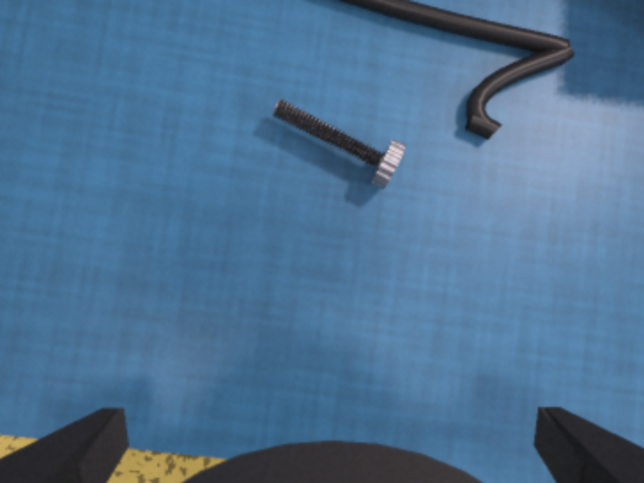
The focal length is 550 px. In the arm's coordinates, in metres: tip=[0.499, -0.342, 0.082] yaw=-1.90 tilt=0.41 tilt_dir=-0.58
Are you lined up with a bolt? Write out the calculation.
Bolt: pixel (340, 138)
Where the gripper would land: (318, 406)
Offset right in the image ≈ 0.005 m
Offset up in the image ≈ 0.078 m
Image right, in the arm's axes = (cos(yaw), sin(yaw)) = (cos(-1.90), sin(-1.90)) = (-0.323, -0.946)
Image up, in the arm's axes = (-sin(yaw), cos(yaw)) = (0.946, -0.323)
Move = offset right * image right + offset up * image up = 0.005 * (-0.323, -0.946) + 0.078 * (0.946, -0.323) = (0.072, -0.030) m
New position = tip + move = (0.499, -0.342) + (0.072, -0.030) = (0.571, -0.372) m
Distance to move = sqrt(0.072^2 + (-0.030)^2) = 0.078 m
Lined up (within 0.02 m)? 0.078 >= 0.02, so no
